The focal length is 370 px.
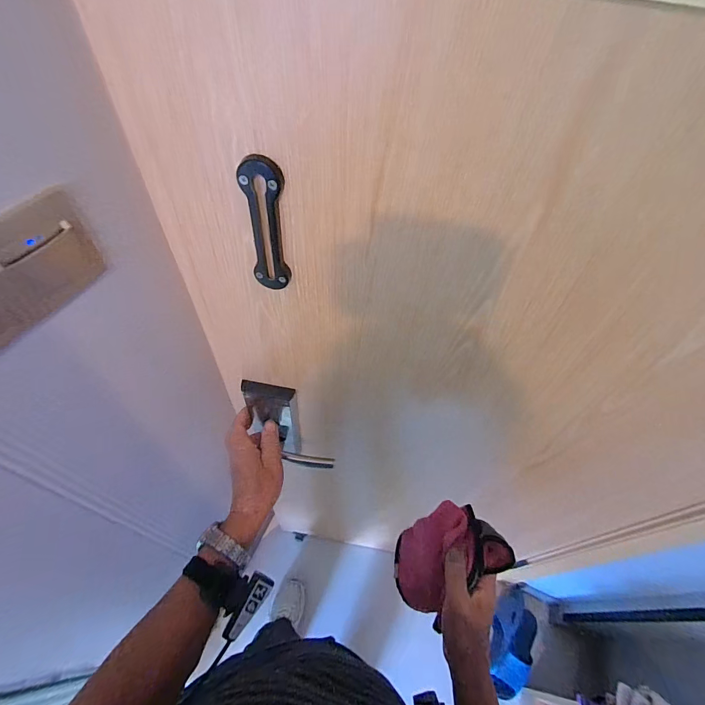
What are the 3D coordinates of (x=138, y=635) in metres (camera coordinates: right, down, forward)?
(-0.220, 0.290, 0.396)

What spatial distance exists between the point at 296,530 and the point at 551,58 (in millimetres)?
1437

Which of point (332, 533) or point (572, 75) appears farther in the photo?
point (332, 533)

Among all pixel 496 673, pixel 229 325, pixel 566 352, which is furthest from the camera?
pixel 496 673

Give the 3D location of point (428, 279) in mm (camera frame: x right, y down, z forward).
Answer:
(69, -67, 333)

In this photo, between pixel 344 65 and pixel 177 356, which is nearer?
pixel 344 65

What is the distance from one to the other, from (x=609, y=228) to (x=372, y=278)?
0.188 meters

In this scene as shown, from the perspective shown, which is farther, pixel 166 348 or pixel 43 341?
pixel 166 348

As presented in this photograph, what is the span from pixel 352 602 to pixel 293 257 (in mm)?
1248

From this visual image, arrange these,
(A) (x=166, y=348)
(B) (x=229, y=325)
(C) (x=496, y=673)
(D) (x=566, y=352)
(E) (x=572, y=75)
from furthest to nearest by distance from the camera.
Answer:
(C) (x=496, y=673)
(A) (x=166, y=348)
(B) (x=229, y=325)
(D) (x=566, y=352)
(E) (x=572, y=75)

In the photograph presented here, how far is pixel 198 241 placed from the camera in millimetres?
343

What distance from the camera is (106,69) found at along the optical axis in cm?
24.0

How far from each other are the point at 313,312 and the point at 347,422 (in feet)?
2.887

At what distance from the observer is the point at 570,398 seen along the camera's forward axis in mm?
446

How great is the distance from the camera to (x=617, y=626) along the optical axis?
3.485ft

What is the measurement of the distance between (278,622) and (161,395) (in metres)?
1.000

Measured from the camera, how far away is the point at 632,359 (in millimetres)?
370

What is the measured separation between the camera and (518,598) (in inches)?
50.69

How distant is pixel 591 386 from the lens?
0.420 m

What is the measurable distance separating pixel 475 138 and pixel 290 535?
1427 mm

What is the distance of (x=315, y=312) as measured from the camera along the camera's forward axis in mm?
394

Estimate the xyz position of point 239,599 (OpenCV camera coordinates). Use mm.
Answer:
(-135, 296, 458)

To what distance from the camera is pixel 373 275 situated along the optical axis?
340 mm
